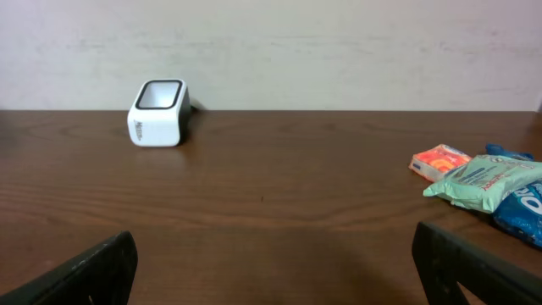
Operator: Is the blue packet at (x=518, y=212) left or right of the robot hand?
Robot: right
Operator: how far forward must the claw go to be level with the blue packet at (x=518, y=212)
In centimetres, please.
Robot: 17.7 centimetres
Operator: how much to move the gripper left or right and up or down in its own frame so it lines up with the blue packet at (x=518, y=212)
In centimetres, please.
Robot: 27.6 centimetres right and 11.6 centimetres down
